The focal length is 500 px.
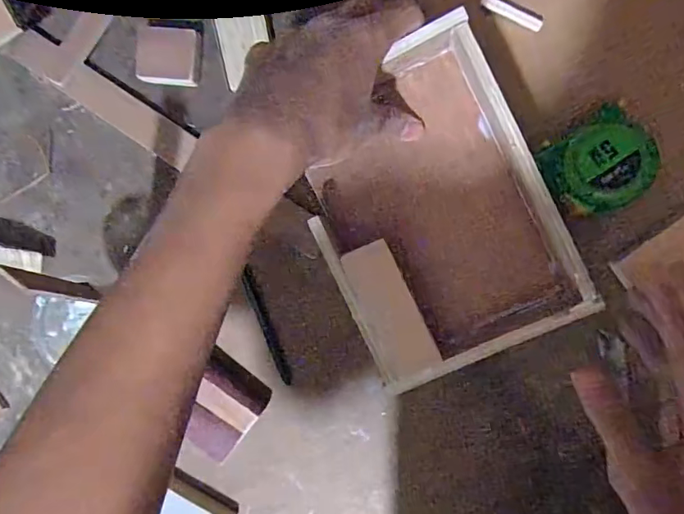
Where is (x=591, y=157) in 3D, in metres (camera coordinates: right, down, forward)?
(0.176, -0.070, 0.354)

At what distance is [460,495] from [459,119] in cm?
30.0

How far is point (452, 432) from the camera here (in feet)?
1.361

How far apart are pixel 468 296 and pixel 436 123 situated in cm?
12.3

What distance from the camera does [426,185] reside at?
0.354 m

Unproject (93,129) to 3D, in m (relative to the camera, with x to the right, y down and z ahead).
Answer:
(-0.215, -0.111, 0.436)

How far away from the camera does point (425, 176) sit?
1.158ft

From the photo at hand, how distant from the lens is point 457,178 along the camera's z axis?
351mm

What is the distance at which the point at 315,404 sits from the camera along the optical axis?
0.432 meters

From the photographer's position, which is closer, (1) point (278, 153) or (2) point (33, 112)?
(1) point (278, 153)

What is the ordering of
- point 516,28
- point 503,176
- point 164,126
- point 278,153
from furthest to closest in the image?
point 164,126 > point 516,28 > point 503,176 > point 278,153

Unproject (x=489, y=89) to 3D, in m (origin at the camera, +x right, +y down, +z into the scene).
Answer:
(0.090, -0.102, 0.307)

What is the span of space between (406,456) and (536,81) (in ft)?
1.049

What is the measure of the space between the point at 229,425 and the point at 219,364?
0.051 meters

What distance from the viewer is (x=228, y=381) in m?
0.426

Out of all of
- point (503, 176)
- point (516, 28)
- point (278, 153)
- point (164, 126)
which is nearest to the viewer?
point (278, 153)

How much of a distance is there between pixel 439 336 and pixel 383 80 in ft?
0.600

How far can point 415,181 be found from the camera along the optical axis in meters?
0.354

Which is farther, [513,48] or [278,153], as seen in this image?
[513,48]

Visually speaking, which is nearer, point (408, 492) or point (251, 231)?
point (251, 231)

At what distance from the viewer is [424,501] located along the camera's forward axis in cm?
42.4

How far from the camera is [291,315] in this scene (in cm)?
42.5

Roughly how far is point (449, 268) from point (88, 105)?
333mm
